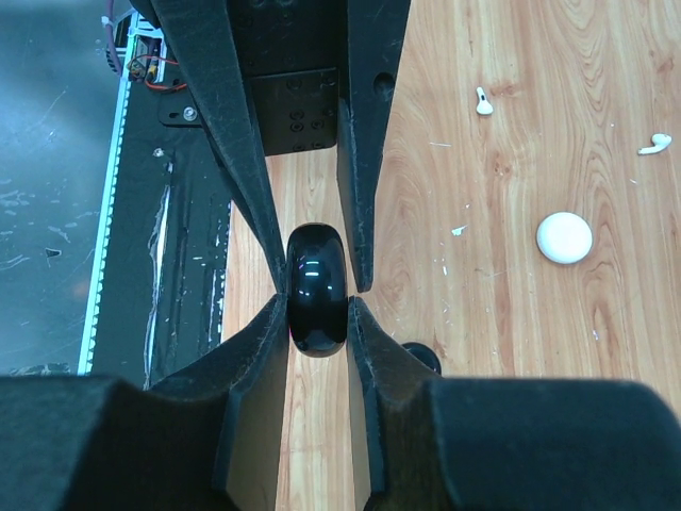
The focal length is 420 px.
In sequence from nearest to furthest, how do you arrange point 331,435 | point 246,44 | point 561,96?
point 246,44 < point 331,435 < point 561,96

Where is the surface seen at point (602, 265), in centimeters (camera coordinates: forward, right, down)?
(40.1, 25.9, 1.3)

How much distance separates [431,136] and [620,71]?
0.741ft

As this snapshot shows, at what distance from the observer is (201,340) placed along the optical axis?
38.5cm

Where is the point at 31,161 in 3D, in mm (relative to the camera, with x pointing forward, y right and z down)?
(419, -313, -94)

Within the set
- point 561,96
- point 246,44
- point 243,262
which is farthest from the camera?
point 561,96

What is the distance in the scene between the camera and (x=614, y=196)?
41.6 cm

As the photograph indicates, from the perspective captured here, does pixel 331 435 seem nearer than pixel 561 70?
Yes

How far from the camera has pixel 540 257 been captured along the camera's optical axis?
0.40 meters

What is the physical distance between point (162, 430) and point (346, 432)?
1.153 ft

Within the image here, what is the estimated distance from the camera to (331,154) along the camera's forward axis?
0.42 metres

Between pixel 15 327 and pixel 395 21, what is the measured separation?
43.3 centimetres

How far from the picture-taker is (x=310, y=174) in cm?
42.1

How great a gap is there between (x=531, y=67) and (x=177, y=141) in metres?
0.39

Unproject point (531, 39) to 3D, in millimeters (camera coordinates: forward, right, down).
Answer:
(456, 216, -237)

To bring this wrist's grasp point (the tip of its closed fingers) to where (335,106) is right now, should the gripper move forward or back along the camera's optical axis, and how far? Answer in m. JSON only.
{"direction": "forward", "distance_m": 0.032}

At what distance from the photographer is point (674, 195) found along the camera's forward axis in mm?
416

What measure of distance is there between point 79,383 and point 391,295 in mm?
369

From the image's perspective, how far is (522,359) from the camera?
1.252 ft

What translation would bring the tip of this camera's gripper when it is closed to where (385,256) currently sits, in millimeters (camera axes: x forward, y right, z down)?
(254, 53, -16)

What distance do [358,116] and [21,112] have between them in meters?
0.45

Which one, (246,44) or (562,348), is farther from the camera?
(562,348)

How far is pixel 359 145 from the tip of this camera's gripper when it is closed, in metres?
0.06

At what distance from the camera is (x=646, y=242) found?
15.98 inches

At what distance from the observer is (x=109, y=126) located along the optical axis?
0.43m

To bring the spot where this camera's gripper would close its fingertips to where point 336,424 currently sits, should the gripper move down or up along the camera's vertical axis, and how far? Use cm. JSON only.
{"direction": "down", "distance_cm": 13.4}
